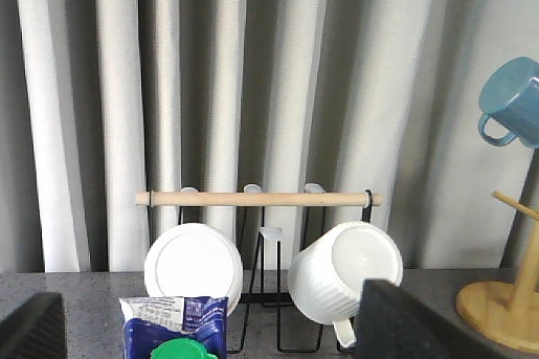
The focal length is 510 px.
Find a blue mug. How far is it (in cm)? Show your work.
Pixel: (520, 95)
Endpoints: (518, 58), (518, 136)
Size in the image = 136 - 58 = 78 px
Real size ≈ 7.9 cm
Depth = focal length · real size / size in the image = 510 · 7.9 / 78 = 51.7 cm
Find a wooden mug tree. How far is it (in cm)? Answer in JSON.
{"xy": [509, 313], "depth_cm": 61.5}
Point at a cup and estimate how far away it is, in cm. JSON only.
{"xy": [355, 252], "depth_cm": 45.6}
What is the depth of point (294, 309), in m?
0.614
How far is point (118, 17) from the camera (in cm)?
54.5
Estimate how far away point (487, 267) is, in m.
0.732
